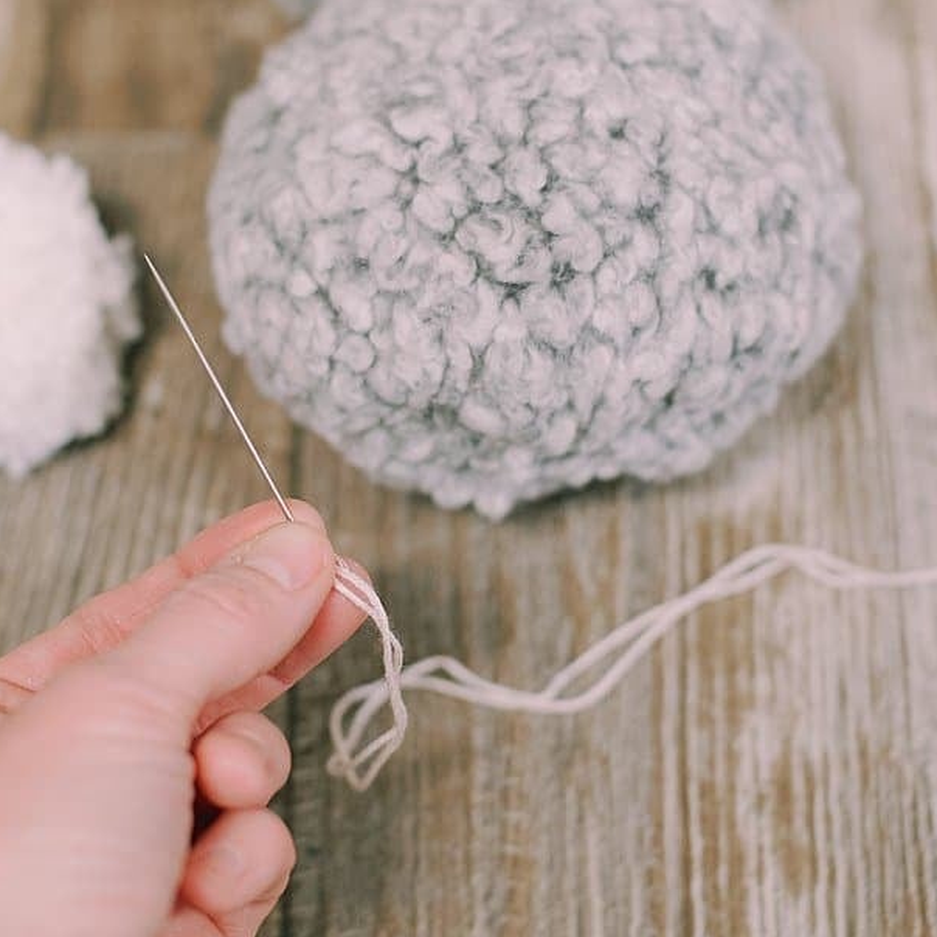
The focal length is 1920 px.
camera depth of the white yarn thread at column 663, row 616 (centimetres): 43.6
